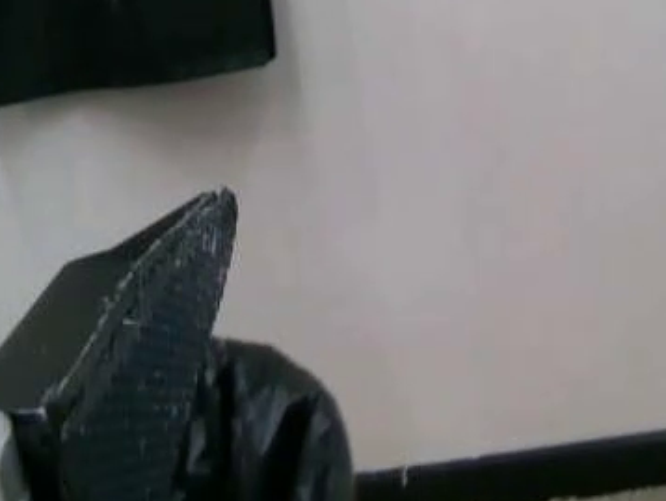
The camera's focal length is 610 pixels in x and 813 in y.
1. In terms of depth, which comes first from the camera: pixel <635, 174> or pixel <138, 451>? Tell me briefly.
Should be pixel <138, 451>.
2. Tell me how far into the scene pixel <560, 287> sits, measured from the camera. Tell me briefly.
Its depth is about 582 millimetres.
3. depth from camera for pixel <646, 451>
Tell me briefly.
About 619 millimetres.
